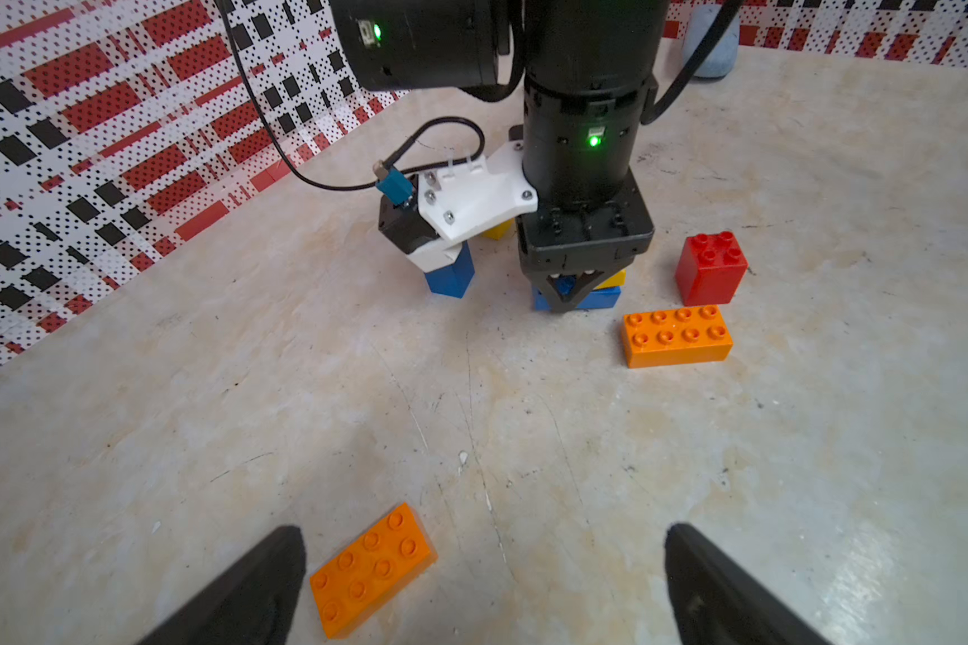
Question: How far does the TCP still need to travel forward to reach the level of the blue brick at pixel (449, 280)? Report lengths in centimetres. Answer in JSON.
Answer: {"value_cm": 24.2}

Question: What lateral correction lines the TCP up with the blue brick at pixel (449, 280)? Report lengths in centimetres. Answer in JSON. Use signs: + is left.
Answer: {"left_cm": 2.5}

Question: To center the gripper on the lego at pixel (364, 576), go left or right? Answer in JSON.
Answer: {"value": "left"}

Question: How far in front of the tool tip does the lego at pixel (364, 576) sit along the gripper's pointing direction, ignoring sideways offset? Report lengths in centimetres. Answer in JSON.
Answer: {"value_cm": 6.4}

